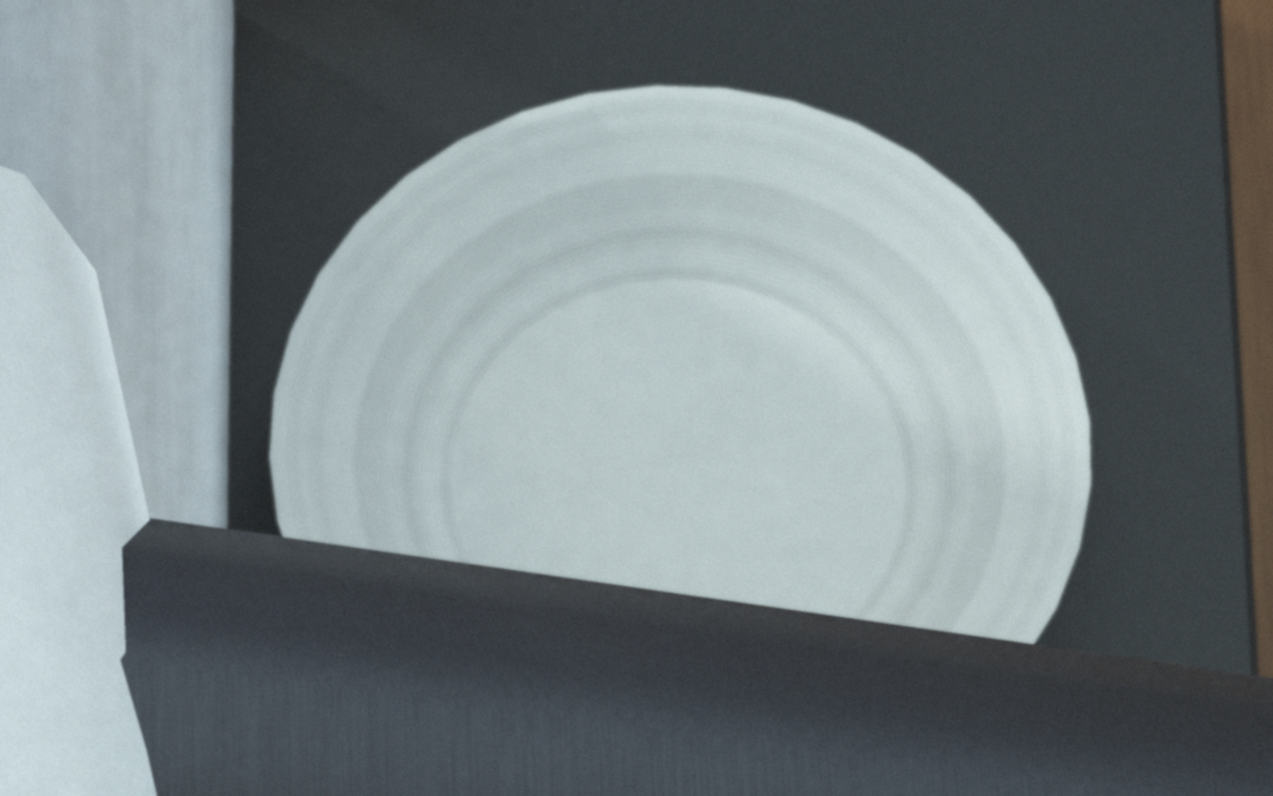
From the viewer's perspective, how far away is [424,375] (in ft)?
3.06

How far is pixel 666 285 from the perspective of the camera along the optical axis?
3.114ft

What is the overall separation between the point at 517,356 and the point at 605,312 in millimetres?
21

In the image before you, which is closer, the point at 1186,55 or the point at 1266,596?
the point at 1186,55

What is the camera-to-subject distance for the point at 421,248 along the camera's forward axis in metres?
0.94

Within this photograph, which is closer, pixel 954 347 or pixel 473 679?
pixel 473 679

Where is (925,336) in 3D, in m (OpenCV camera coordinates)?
(0.060, -0.013, 0.938)

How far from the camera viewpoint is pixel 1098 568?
36.46 inches

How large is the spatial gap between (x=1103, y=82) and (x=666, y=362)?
0.12 m

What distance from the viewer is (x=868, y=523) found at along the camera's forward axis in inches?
36.42

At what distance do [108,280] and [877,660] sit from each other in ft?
0.62

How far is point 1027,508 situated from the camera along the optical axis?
912 millimetres

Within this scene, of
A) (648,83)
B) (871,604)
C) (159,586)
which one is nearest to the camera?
(159,586)

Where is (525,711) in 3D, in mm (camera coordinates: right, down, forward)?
(-11, 32, 466)

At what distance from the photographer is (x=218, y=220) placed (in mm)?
914

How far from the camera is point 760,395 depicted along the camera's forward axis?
0.94 m

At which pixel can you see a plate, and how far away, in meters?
(693, 370), 0.940 meters

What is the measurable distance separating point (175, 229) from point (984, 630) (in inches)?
7.90
